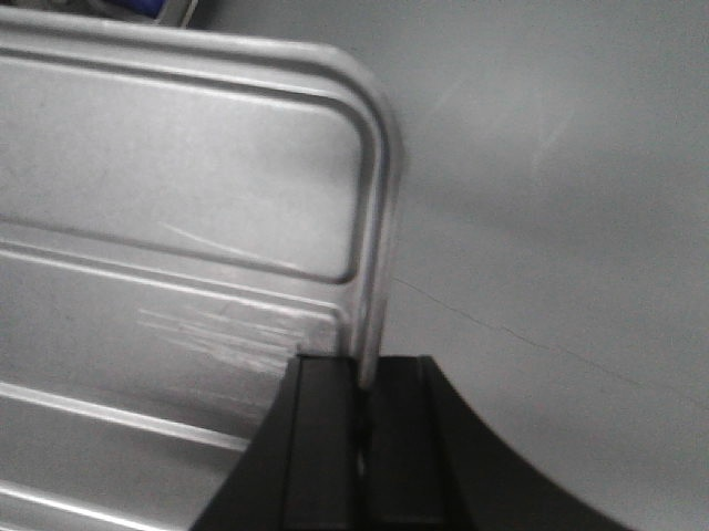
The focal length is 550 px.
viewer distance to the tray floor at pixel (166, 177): 119 millimeters
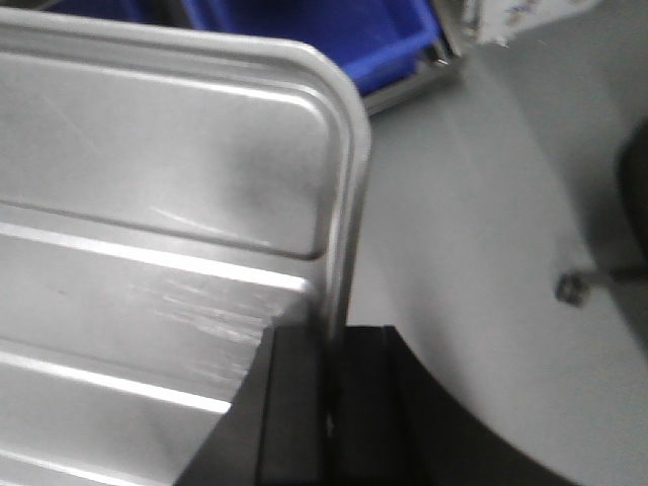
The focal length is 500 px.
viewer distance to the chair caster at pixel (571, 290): 1059 millimeters
